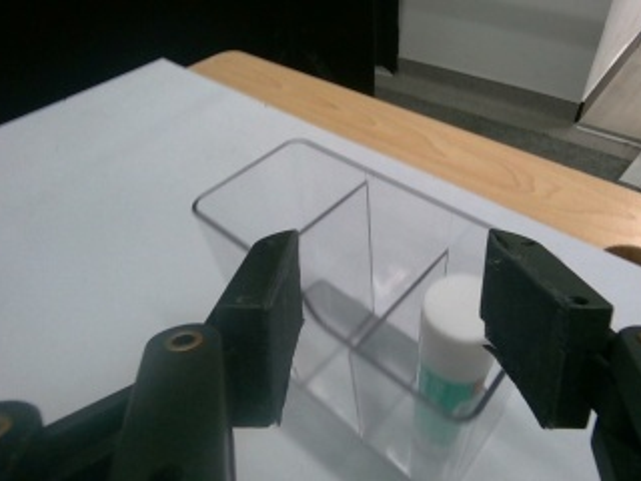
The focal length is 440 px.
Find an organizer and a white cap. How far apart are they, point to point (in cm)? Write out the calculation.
Organizer: pixel (385, 239), depth ≈ 19.4 cm
White cap: pixel (455, 357), depth ≈ 12.9 cm
Gap in the image plane ≈ 3.9 cm
Depth gap = 19.4 − 12.9 = 6.5 cm
Straight-line distance = √(gap in the image plane² + depth gap²) = √(3.9² + 6.5²) = 7.6 cm
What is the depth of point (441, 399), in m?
0.146
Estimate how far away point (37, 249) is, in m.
0.309
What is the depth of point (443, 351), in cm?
13.0
